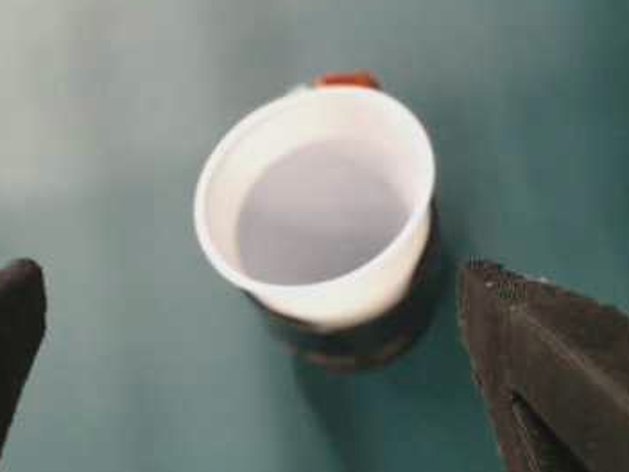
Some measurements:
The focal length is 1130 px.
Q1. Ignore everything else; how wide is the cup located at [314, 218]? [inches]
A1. Roughly 3.5 inches.

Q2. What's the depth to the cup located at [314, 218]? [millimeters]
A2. Roughly 404 millimeters.

